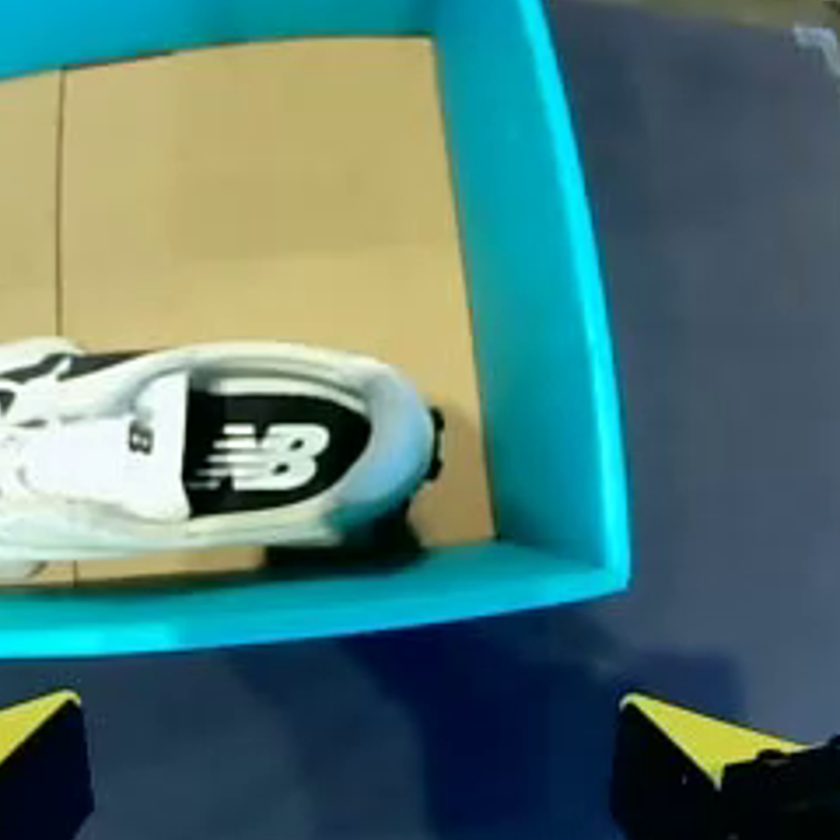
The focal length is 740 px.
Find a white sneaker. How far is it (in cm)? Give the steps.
Location: (134, 453)
Edge pixels: (121, 558), (127, 355)
Apparent size = √((127 − 121)² + (558 − 355)²) = 203 px
Real size ≈ 7.5 cm
Distance = focal length × real size ÷ apparent size = 740 × 7.5 ÷ 203 = 27.3 cm
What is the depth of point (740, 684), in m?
0.37
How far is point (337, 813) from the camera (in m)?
0.35
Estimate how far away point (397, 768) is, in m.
0.35
